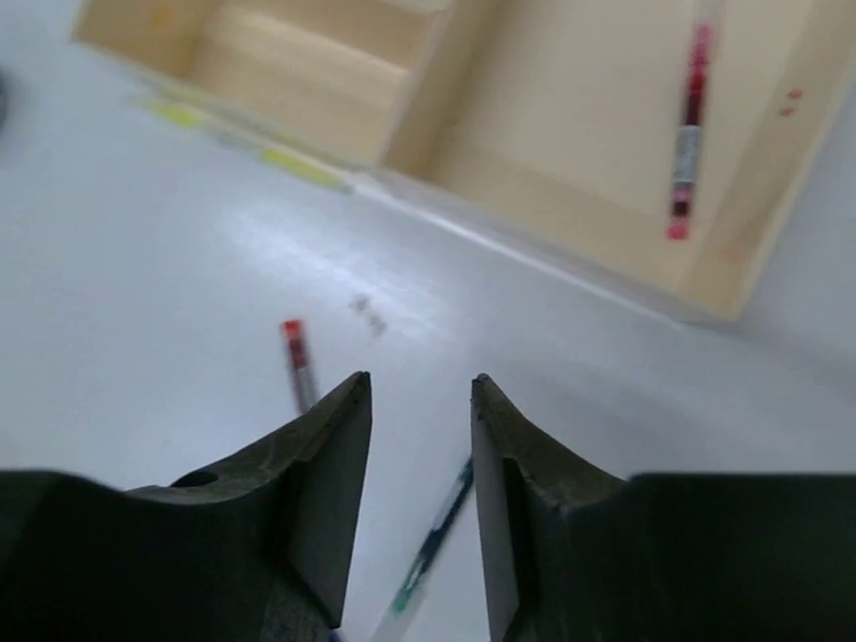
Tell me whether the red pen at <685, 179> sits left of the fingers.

no

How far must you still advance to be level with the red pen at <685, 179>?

15.5 centimeters

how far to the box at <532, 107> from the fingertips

20.6 centimeters

